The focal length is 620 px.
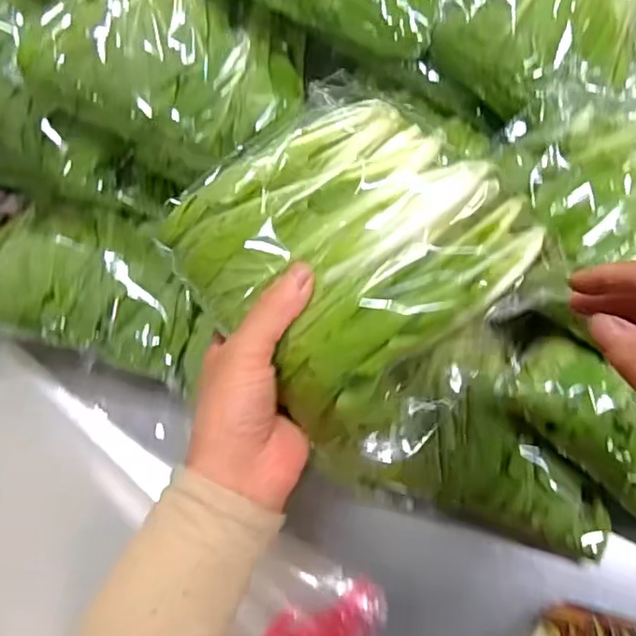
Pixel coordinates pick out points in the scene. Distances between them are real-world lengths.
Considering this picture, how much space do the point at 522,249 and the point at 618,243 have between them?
0.111 meters

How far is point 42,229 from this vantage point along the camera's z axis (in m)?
0.530

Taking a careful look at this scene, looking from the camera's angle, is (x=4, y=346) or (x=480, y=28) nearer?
(x=480, y=28)

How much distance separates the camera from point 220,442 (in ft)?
0.974

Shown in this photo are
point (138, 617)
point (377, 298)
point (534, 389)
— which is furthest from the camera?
point (534, 389)

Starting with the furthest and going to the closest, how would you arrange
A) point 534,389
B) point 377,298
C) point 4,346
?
point 4,346
point 534,389
point 377,298

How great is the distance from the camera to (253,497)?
0.299m

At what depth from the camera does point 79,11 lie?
0.446 m

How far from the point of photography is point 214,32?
1.477 feet

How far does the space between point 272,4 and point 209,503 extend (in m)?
0.341

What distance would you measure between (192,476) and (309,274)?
11.7 cm

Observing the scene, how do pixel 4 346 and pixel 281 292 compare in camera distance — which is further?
pixel 4 346

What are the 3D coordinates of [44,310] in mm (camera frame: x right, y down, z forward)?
(-219, -6, 515)

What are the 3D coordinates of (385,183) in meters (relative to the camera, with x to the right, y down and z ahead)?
(0.039, -0.075, 0.343)

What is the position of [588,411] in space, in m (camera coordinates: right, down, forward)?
(0.191, 0.066, 0.419)

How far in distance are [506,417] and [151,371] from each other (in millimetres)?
288

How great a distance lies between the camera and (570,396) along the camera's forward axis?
0.418m

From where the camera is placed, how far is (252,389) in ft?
1.000

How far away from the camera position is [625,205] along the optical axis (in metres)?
0.412

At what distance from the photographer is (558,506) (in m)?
0.449

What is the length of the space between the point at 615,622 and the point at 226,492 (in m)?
0.340

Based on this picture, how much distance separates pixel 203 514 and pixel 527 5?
41.4 centimetres

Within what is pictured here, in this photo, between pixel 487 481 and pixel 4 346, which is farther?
pixel 4 346
